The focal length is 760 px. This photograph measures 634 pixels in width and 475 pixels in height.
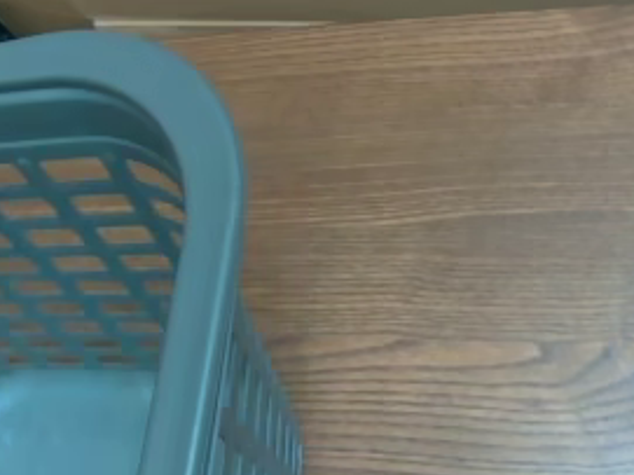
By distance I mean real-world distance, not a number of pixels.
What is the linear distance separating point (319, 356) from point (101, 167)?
0.239 metres

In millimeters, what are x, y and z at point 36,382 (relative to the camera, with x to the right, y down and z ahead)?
(-181, 93, 480)

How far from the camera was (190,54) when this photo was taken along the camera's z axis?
62.5 centimetres

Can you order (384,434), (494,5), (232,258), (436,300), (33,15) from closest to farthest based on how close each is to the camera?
(232,258) → (384,434) → (436,300) → (494,5) → (33,15)

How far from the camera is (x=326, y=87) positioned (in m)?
0.576

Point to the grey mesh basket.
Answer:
[171,162]

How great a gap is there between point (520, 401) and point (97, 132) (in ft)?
0.968

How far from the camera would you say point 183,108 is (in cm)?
22.4

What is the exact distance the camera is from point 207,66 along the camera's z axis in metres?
0.614

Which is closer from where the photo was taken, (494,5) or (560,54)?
(560,54)

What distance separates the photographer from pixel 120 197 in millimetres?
293

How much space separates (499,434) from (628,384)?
0.078 m

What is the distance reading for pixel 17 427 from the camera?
479 mm

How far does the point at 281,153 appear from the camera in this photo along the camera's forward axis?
55.9 centimetres

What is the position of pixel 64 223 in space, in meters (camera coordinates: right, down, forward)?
(-0.103, -0.005, 0.309)

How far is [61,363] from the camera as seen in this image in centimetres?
46.9

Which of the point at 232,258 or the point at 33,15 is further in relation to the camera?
the point at 33,15

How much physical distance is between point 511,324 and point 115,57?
30.7 cm
